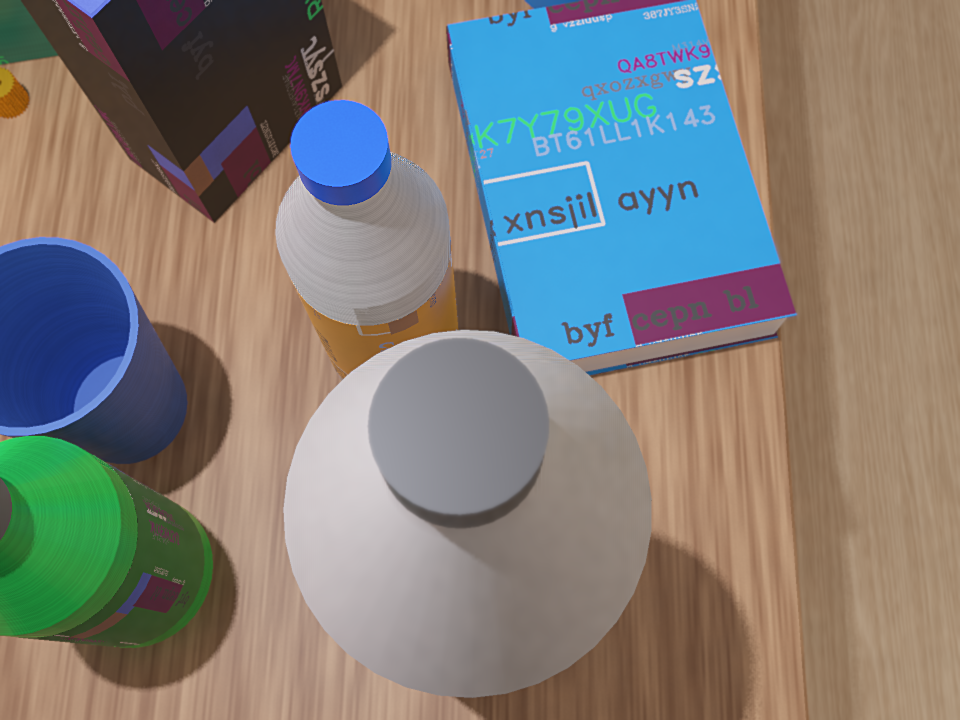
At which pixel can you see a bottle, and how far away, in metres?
[467, 513], 0.163 metres

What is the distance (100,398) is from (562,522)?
0.787 feet

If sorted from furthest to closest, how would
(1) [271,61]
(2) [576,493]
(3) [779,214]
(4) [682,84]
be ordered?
(3) [779,214] → (4) [682,84] → (1) [271,61] → (2) [576,493]

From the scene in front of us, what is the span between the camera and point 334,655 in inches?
17.93

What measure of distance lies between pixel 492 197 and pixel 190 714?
0.273 metres

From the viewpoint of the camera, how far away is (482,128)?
1.637 feet

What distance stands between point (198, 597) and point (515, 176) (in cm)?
24.5

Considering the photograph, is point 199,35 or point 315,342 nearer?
point 199,35

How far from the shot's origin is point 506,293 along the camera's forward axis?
47.7cm

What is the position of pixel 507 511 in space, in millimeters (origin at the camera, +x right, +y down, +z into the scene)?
(5, 26, 176)

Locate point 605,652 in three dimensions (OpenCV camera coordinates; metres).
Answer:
(0.056, 0.131, 0.455)

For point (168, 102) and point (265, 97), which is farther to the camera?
point (265, 97)

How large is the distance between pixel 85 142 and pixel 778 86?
1.218 meters

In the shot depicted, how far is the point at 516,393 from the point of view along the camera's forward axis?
0.169 meters

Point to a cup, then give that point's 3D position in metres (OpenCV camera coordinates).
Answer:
(81, 353), at (-0.188, -0.003, 0.477)

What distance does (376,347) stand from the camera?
1.322ft

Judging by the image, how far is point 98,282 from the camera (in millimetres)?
423

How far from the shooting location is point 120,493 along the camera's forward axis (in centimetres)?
35.9

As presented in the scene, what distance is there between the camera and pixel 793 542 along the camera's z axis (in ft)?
1.539
